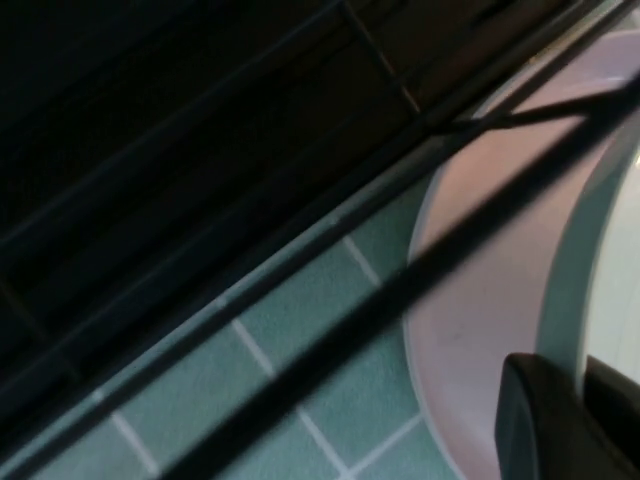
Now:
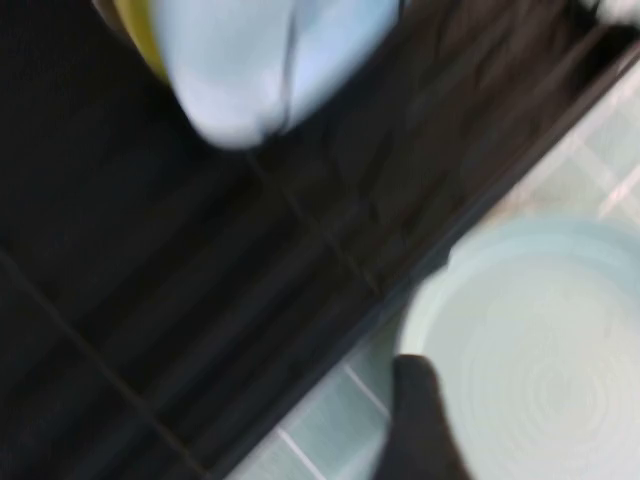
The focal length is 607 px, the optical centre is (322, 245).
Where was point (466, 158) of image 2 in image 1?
out of view
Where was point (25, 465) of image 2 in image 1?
out of view
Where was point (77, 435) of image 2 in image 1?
out of view
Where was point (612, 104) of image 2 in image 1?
out of view
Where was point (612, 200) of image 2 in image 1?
out of view
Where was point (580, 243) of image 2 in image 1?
out of view
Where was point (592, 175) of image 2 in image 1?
out of view
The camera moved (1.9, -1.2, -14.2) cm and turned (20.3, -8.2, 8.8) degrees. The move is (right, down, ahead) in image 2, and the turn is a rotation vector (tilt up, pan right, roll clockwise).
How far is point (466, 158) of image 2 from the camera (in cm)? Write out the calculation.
Same point in image 1: out of view, so can't triangulate
Estimated depth ≈ 38.7 cm
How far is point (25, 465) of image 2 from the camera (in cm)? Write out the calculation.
Same point in image 1: out of view, so can't triangulate
Estimated depth ≈ 32.1 cm
